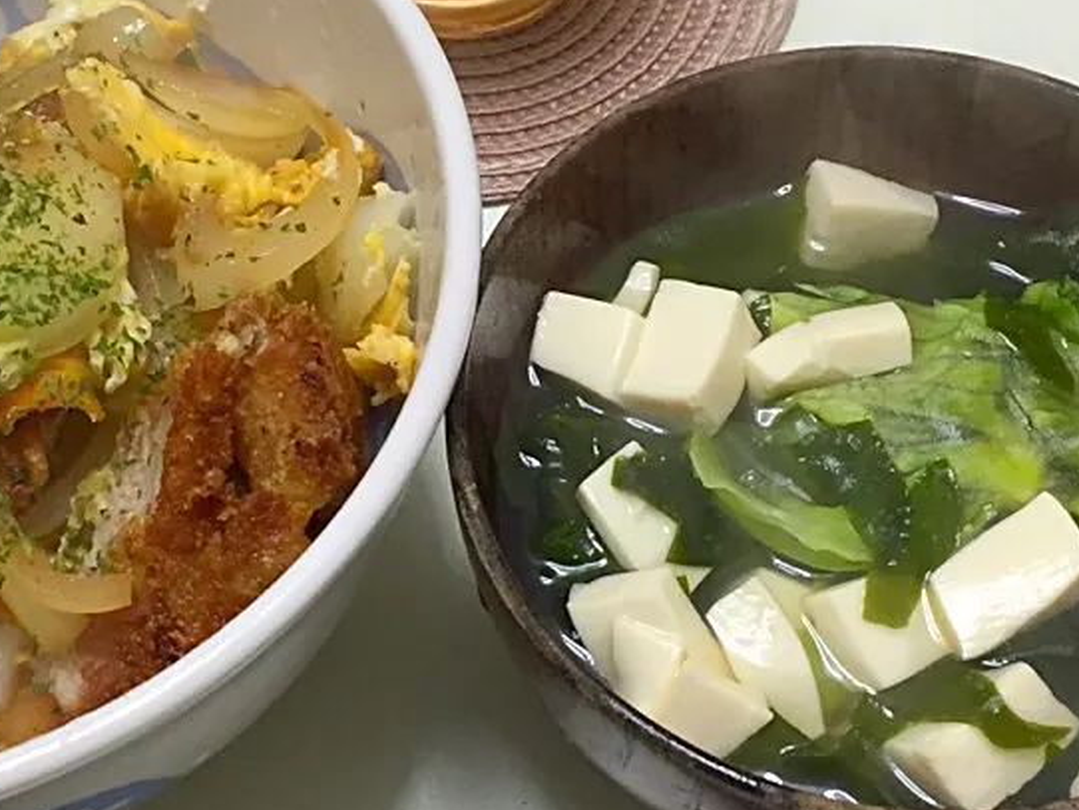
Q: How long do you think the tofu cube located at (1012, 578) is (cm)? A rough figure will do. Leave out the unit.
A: 2
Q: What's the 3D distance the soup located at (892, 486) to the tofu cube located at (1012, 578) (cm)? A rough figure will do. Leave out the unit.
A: 2
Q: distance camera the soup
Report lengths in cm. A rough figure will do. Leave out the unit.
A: 34
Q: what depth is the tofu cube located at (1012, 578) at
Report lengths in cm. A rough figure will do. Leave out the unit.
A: 33
